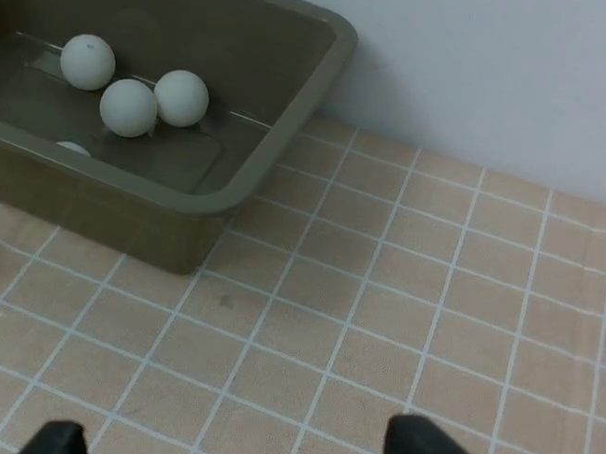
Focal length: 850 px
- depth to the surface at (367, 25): 61cm
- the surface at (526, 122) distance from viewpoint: 62cm
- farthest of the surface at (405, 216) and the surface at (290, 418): the surface at (405, 216)
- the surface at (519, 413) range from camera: 49cm
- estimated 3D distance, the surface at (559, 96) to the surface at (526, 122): 3cm
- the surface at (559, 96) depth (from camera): 60cm
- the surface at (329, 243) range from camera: 57cm
